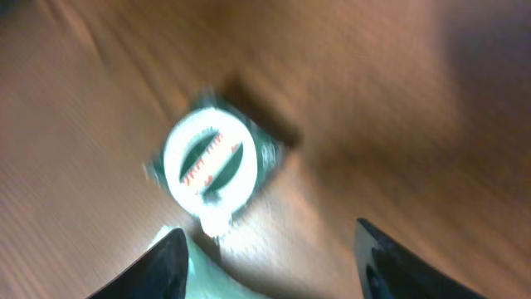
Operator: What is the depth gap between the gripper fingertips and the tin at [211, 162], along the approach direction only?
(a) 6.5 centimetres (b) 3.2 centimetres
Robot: (a)
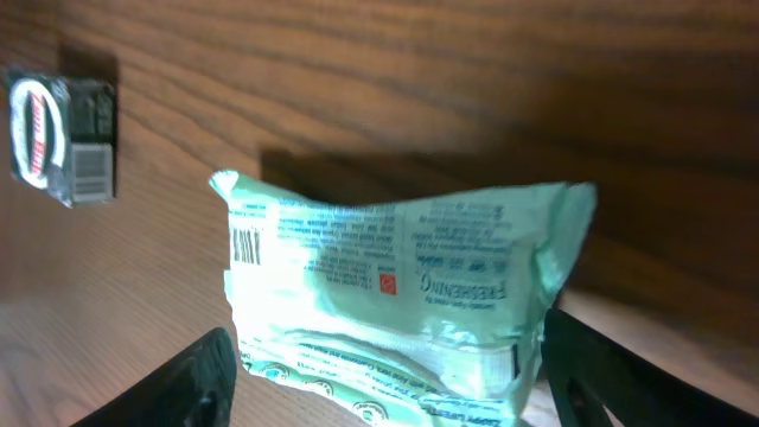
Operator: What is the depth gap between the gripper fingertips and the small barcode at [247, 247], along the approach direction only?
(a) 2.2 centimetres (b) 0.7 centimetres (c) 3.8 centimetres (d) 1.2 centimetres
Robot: (c)
